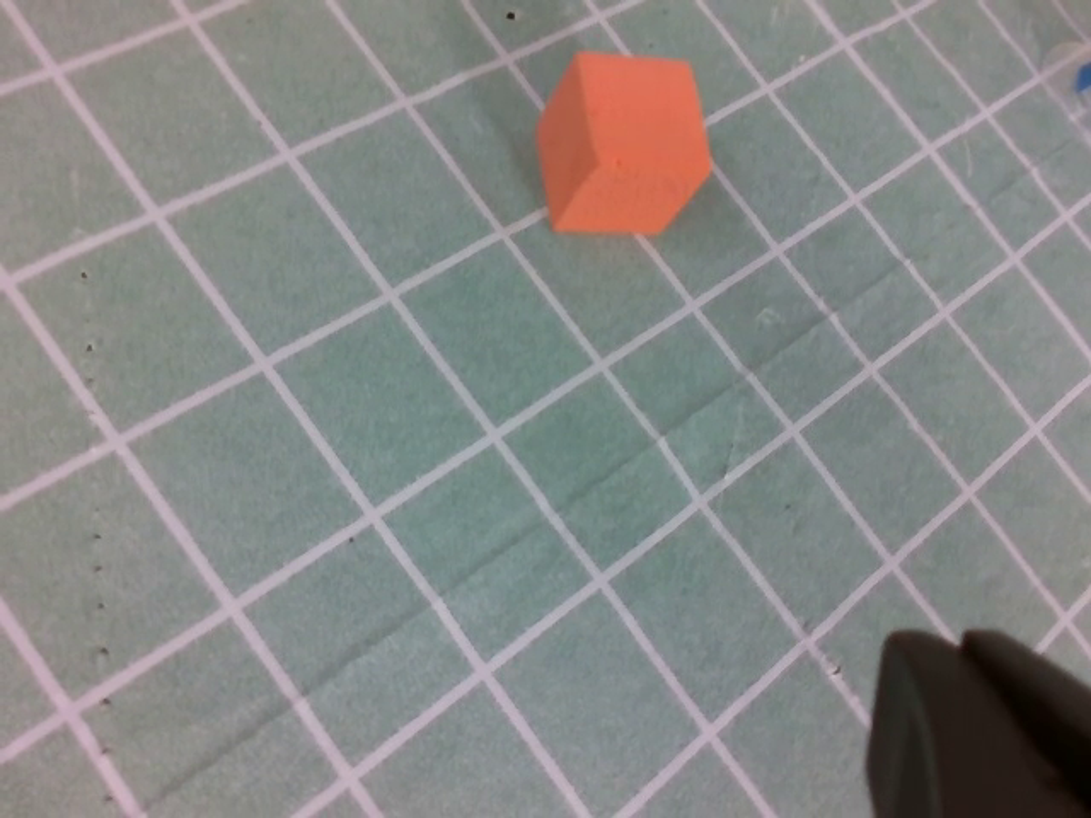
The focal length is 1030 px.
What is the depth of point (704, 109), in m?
0.347
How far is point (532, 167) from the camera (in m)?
0.317
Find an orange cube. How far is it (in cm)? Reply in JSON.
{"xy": [621, 147], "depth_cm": 28.1}
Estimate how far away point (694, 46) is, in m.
0.355
